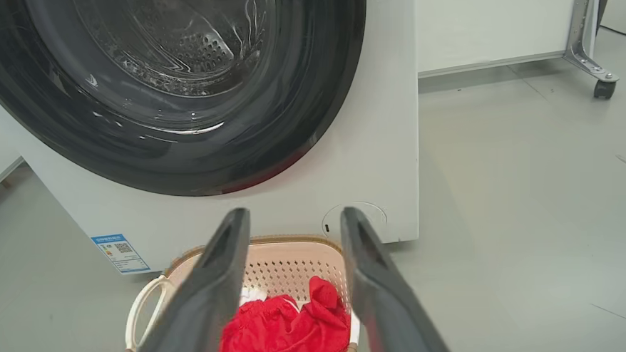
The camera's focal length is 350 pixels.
How far from the camera would you say the spot at pixel column 216, row 73 is?
=> ~499 mm.
which is nearer, the spot at pixel column 336, row 190 or the spot at pixel column 6, row 326
=> The spot at pixel column 336, row 190.
Camera distance of the spot at pixel column 563, row 76?
=> ~1104 mm.
Are the camera and the spot at pixel column 389, row 140 separated by more than 700 mm? True or false?
=> False.
